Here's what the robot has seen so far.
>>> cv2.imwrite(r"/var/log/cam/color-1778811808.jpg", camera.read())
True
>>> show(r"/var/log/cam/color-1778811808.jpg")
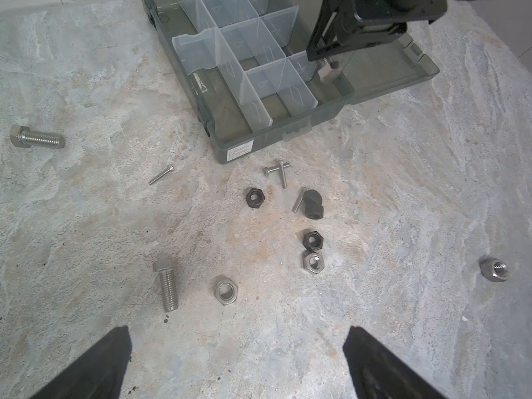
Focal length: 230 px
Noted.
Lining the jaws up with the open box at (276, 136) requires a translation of 48 millimeters to the right and 29 millimeters up.
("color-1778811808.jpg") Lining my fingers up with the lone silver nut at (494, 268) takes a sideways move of 314 millimeters to the right.
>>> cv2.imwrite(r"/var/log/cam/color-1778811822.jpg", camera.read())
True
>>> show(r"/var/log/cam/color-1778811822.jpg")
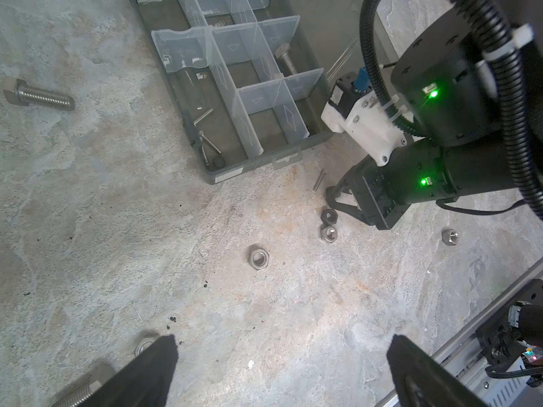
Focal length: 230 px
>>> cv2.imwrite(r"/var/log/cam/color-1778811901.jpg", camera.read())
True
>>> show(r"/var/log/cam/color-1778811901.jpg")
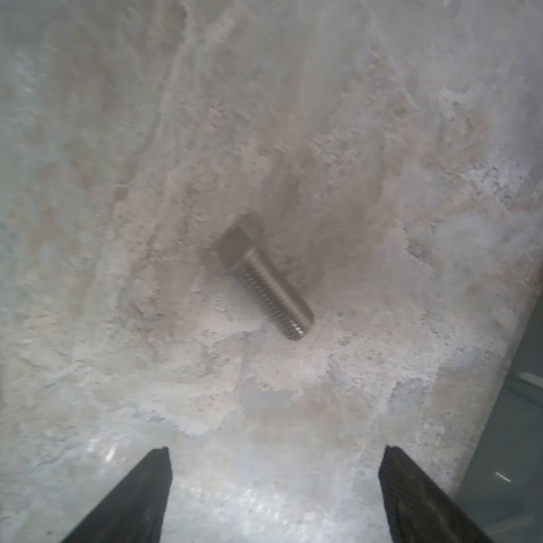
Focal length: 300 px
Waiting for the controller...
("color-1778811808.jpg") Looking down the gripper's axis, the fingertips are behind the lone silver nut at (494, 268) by 154 millimeters.
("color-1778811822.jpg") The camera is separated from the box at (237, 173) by 274 millimeters.
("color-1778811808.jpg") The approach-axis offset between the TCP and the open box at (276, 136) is 227 millimeters.
